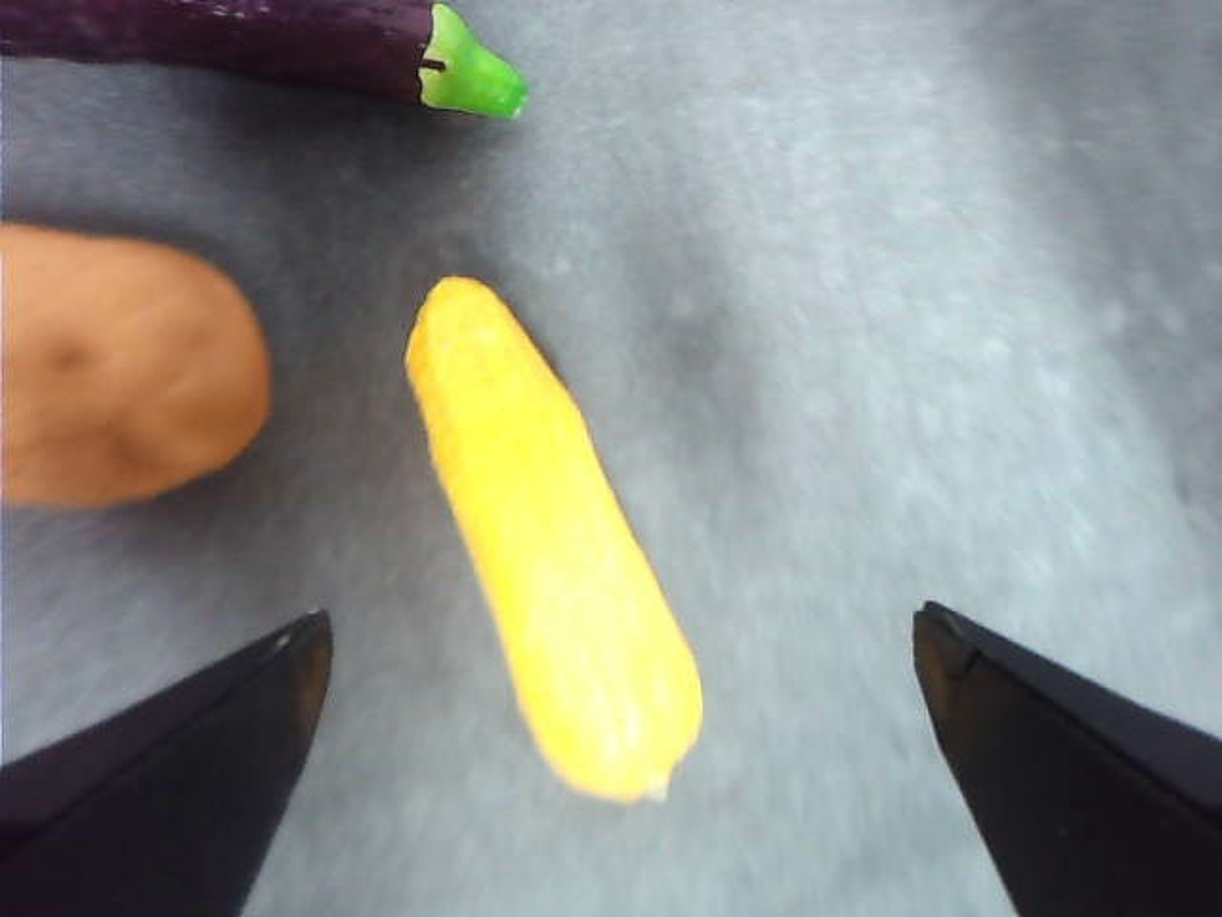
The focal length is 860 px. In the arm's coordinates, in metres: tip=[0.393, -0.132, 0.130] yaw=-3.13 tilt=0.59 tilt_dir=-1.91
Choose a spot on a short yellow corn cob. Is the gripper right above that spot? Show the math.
Short yellow corn cob: pixel (548, 533)
Spot straight below the gripper: (556, 632)
Gap right in the image ~ -0.002 m
Gap up in the image ~ 0.023 m
Image right, in the arm's axes = (cos(yaw), sin(yaw)) = (cos(-3.13), sin(-3.13)) = (-1.000, -0.012)
Image up, in the arm's axes = (-sin(yaw), cos(yaw)) = (0.012, -1.000)
Move = gap right * image right + gap up * image up = -0.002 * (-1.000, -0.012) + 0.023 * (0.012, -1.000) = (0.002, -0.023) m
New position = tip + move = (0.393, -0.132) + (0.002, -0.023) = (0.395, -0.155) m
Length of the move = sqrt(0.002**2 + (-0.023)**2) = 0.023 m
Lined up (within 0.02 m)? 0.023 >= 0.02, so no
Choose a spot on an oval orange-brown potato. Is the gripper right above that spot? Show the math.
Oval orange-brown potato: pixel (115, 365)
Spot straight below the gripper: (556, 632)
Gap right in the image ~ -0.093 m
Gap up in the image ~ 0.055 m
Image right, in the arm's axes = (cos(yaw), sin(yaw)) = (cos(-3.13), sin(-3.13)) = (-1.000, -0.012)
Image up, in the arm's axes = (-sin(yaw), cos(yaw)) = (0.012, -1.000)
Move = gap right * image right + gap up * image up = -0.093 * (-1.000, -0.012) + 0.055 * (0.012, -1.000) = (0.094, -0.054) m
New position = tip + move = (0.393, -0.132) + (0.094, -0.054) = (0.487, -0.186) m
Length of the move = sqrt(0.094**2 + (-0.054)**2) = 0.108 m
Lined up (within 0.02 m)? 0.108 >= 0.02, so no
